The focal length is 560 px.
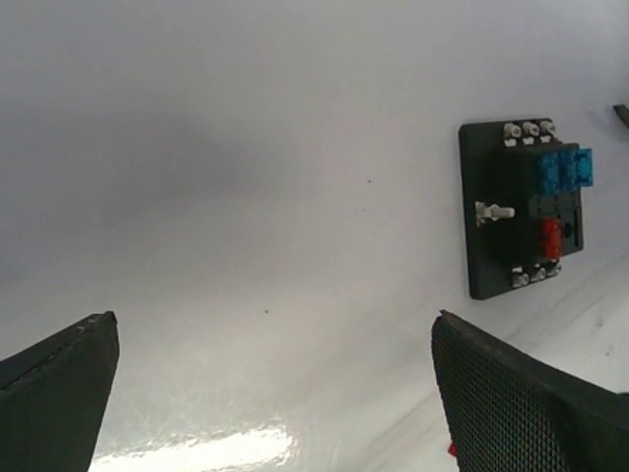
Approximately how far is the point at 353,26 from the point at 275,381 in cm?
14.6

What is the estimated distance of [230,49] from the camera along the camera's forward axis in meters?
0.198

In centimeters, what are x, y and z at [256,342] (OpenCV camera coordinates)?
(-2.2, 4.0, 20.9)

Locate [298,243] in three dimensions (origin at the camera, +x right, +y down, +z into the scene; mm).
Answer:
(-6, 3, 219)

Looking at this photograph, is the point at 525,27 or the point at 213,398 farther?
the point at 525,27

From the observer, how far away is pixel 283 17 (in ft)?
0.691

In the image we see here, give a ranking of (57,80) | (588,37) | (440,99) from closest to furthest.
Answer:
1. (57,80)
2. (440,99)
3. (588,37)

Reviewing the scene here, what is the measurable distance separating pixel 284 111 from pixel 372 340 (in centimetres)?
10.4

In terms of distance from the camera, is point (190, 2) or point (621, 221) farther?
point (621, 221)

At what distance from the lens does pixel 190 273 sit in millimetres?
192

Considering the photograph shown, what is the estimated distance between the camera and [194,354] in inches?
7.64

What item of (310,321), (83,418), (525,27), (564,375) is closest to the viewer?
(564,375)

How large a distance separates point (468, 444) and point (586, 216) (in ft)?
0.841

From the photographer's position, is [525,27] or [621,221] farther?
[621,221]

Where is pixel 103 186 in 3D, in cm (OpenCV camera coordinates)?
(-6.7, -1.6, 17.4)

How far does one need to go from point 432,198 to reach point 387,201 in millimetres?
28

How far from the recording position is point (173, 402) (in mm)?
190

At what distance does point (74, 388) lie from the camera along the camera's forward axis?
0.117m

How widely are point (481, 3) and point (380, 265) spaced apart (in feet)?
0.453

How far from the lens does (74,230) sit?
0.554 ft

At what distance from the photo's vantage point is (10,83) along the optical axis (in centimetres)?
15.7

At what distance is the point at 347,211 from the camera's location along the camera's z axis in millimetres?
232

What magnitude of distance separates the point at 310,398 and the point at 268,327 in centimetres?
3.7
